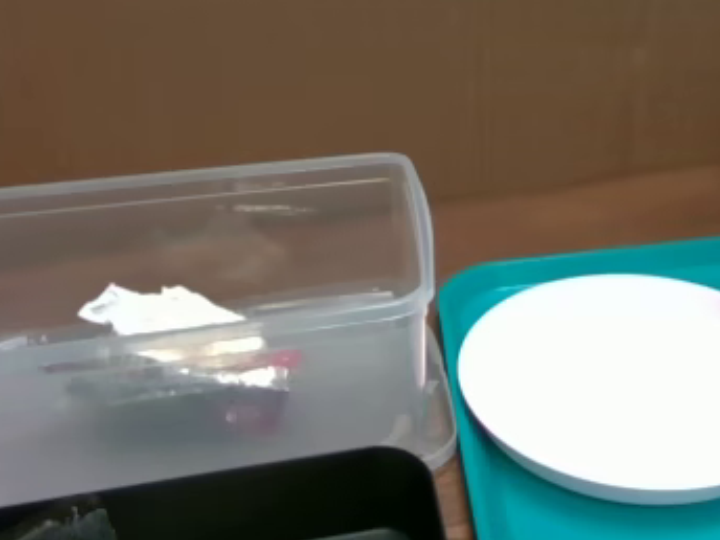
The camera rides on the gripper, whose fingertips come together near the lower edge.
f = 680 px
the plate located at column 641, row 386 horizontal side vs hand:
Right.
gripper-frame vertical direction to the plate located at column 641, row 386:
Down.
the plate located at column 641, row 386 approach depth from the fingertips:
9 in.
